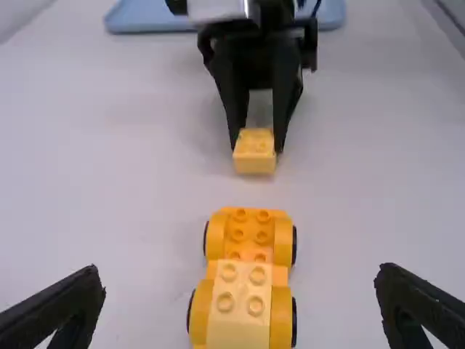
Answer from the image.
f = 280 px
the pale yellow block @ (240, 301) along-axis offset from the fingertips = 1.4 in.
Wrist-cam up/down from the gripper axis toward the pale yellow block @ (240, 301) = Down.
